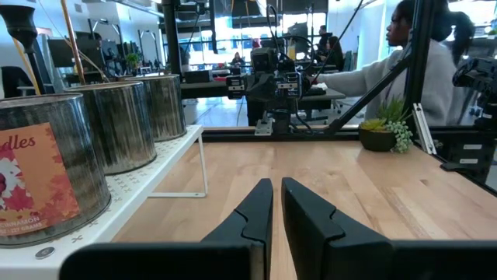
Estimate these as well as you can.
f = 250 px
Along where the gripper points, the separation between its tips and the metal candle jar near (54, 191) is 1.7 in.
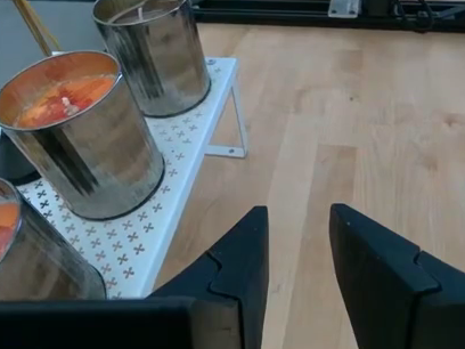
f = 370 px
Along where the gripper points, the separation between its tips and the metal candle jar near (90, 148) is 4.0 in.
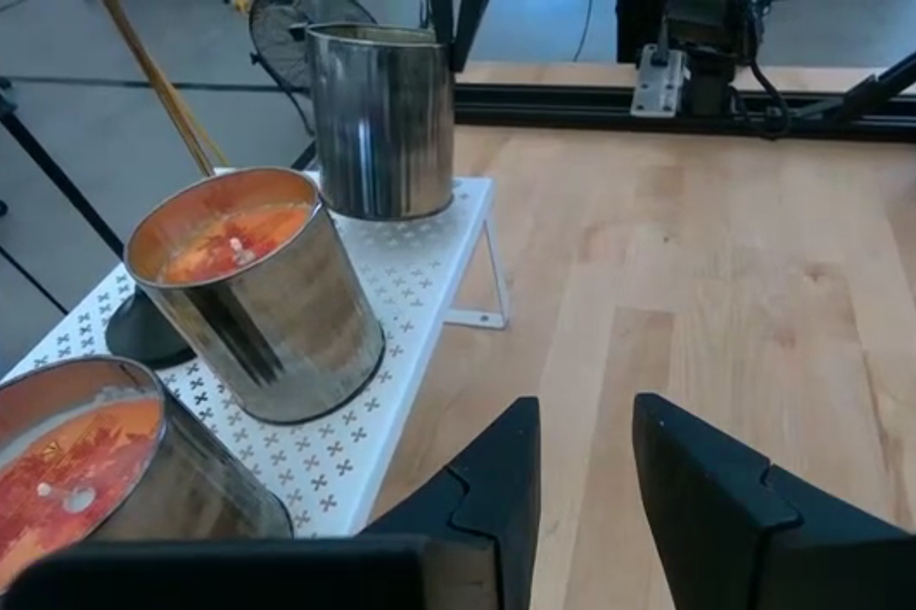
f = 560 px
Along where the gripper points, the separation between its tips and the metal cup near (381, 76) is 7.3 in.
